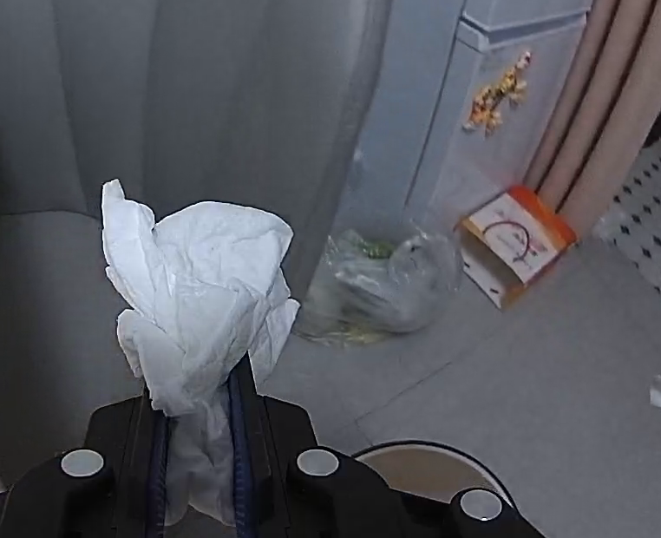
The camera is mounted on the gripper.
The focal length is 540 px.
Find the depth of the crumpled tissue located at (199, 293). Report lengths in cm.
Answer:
Roughly 11.3 centimeters from the viewpoint.
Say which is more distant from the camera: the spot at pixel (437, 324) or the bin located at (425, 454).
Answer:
The spot at pixel (437, 324) is more distant.
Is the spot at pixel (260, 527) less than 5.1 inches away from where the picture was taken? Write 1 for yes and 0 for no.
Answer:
1
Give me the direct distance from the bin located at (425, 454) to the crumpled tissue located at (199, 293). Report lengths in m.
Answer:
Roughly 0.447 meters.
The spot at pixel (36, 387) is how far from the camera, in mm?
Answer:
Around 441 millimeters.
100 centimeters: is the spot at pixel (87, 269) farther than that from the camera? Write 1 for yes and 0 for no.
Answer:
0
